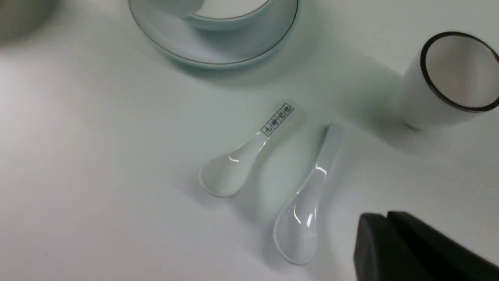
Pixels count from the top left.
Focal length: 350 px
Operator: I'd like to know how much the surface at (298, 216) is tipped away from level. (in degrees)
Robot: Roughly 0 degrees
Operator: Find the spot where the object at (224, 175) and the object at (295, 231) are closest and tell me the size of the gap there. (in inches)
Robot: Roughly 1 in
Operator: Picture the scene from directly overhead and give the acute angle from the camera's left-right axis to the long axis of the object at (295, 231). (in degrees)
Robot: Roughly 72 degrees
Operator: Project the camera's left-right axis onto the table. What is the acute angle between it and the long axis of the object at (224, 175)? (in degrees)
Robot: Roughly 47 degrees
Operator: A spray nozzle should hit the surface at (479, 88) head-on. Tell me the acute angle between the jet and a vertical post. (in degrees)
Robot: Roughly 40 degrees
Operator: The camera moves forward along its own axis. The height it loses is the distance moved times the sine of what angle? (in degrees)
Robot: Roughly 68 degrees
